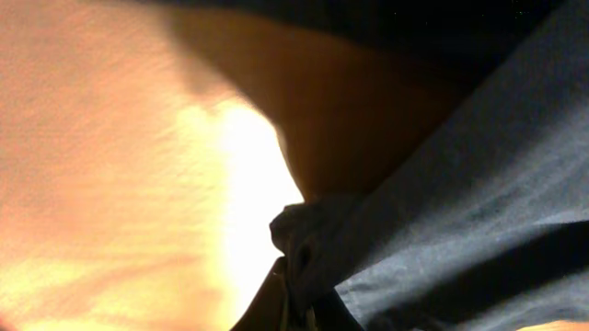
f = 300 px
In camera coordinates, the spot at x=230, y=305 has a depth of 0.181 m.
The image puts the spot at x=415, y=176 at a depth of 0.130 m.
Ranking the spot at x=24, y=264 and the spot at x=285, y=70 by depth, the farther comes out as the spot at x=24, y=264.
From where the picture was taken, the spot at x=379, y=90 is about 0.123 m away.
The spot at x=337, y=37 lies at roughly 0.110 m from the camera.
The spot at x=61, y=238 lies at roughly 0.142 m from the camera.
